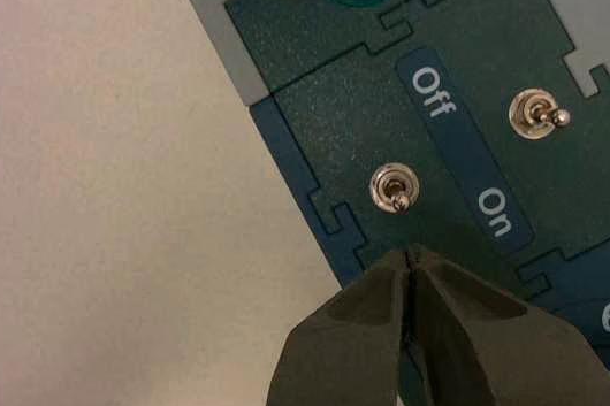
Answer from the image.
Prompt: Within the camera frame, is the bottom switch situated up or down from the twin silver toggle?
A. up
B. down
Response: B

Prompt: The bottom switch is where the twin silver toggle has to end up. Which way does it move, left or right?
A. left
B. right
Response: A

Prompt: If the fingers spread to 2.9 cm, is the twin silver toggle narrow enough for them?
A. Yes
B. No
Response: A

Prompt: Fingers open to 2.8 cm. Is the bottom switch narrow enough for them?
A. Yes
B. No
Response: A

